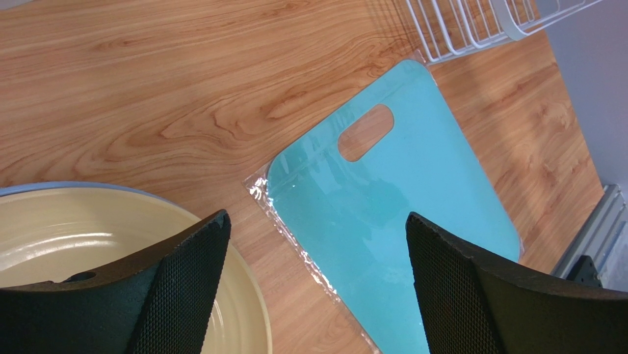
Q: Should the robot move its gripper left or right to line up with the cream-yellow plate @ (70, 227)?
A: left
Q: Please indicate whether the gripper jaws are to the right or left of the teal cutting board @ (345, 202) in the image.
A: left
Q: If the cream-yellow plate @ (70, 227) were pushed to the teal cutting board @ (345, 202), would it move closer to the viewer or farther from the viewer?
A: farther
